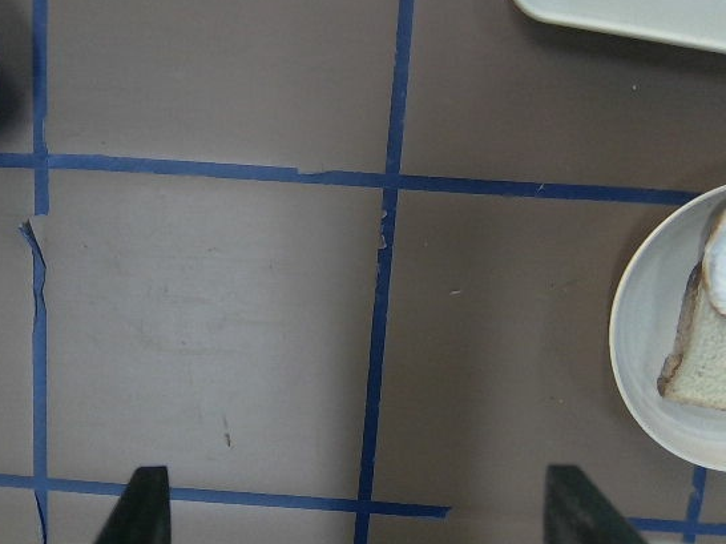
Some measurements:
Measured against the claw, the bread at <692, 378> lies right.
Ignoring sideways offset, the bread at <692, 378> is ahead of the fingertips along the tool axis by 0.252 m.
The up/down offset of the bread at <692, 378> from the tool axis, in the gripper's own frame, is 0.051 m down.
